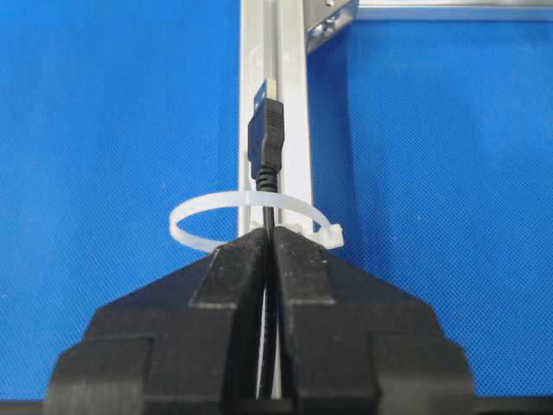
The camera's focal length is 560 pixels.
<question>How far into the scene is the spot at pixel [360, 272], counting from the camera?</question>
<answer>112 mm.</answer>
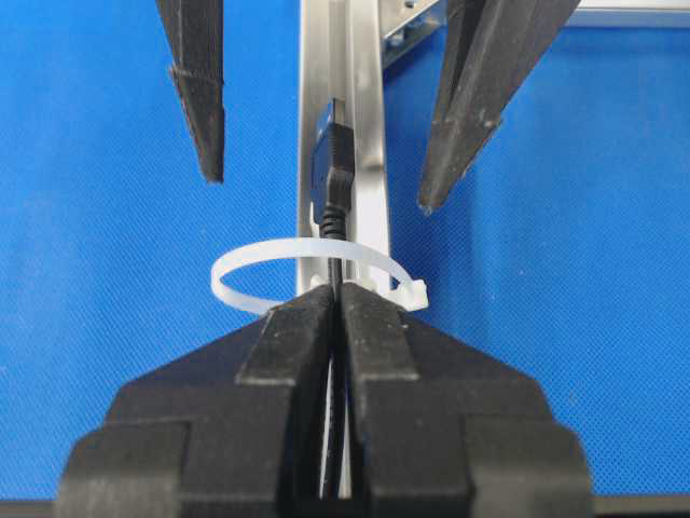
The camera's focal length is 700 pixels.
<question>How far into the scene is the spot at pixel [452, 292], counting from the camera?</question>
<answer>240 mm.</answer>
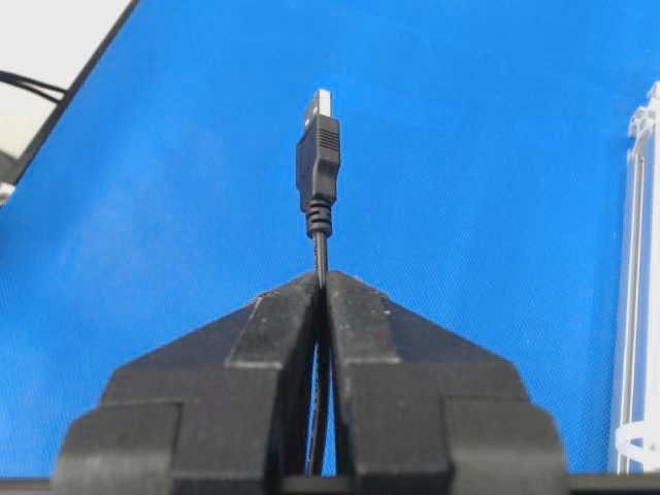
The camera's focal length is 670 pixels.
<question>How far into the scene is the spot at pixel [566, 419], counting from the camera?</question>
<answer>251 mm.</answer>
